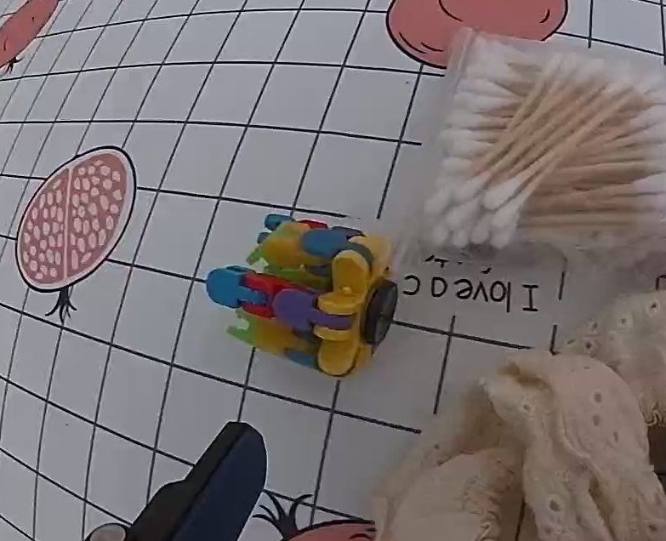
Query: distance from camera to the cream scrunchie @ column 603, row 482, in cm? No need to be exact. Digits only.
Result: 8
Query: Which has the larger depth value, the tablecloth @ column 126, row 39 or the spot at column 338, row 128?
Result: tablecloth @ column 126, row 39
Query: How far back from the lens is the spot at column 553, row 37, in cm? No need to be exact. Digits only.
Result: 17
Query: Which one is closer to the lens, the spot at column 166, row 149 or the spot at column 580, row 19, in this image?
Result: spot at column 580, row 19
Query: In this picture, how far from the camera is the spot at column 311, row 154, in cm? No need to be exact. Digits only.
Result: 18
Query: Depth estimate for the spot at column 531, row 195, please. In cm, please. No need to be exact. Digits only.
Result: 13
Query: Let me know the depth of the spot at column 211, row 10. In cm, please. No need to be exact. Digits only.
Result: 22
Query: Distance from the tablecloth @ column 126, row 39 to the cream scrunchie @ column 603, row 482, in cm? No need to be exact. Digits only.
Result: 27
